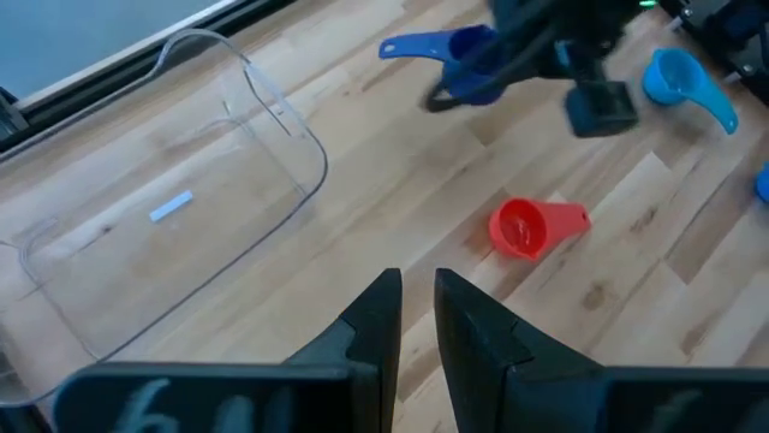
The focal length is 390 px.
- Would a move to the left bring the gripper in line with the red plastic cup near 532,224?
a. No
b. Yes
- a
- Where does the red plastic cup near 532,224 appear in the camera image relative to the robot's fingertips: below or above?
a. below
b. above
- b
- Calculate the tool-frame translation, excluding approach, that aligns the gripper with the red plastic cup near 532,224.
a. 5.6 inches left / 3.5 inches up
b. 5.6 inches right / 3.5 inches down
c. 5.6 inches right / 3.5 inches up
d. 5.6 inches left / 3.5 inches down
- b
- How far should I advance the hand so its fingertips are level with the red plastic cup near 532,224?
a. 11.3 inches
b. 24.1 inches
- a
